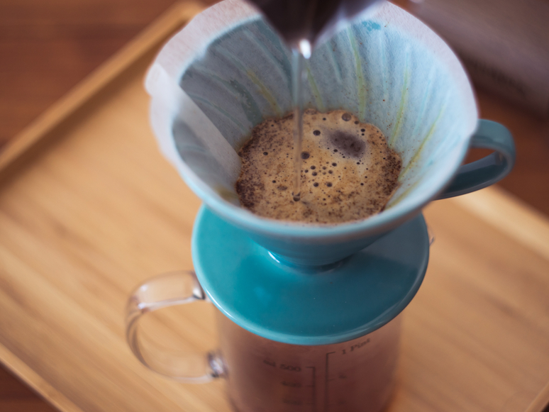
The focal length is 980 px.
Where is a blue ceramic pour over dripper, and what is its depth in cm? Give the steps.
Position in the image: (347, 79)
Endpoints: (245, 3), (359, 335)
Span in the image = √((359 - 245)² + (335 - 3)²) = 351 px
Actual span ≈ 13.5 cm
Distance from the camera = focal length · actual span / span in the image = 980 · 13.5 / 351 = 37.7 cm
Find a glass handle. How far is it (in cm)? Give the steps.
Position in the image: (156, 352)
Endpoints: (150, 279), (189, 381)
Span in the image = √((189 - 150)² + (381 - 279)²) = 109 px
Actual span ≈ 4.7 cm
Distance from the camera = focal length · actual span / span in the image = 980 · 4.7 / 109 = 42.3 cm
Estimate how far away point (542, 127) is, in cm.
59.3
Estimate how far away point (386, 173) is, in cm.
38.4
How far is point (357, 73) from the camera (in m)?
0.390
